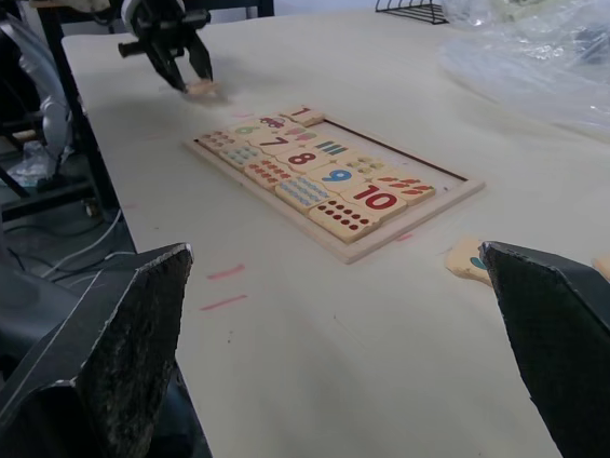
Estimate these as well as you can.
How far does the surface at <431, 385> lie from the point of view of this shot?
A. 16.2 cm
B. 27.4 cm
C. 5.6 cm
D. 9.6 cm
A
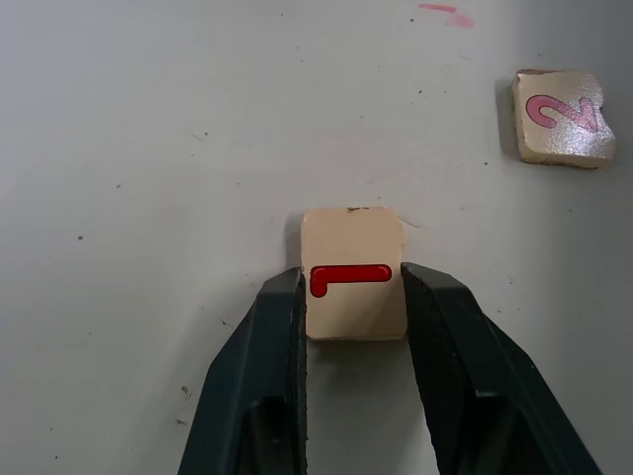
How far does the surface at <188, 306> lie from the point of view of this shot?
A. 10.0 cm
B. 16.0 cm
A
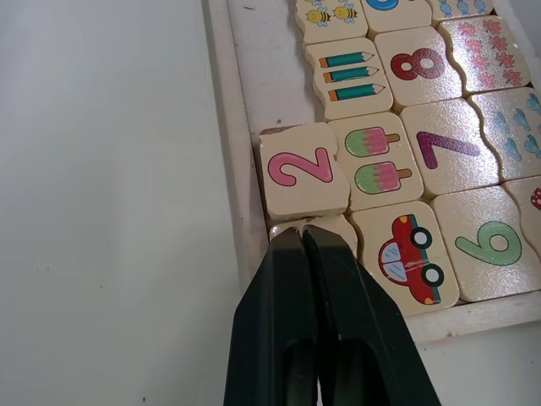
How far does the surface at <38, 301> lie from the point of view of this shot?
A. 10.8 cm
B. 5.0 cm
A
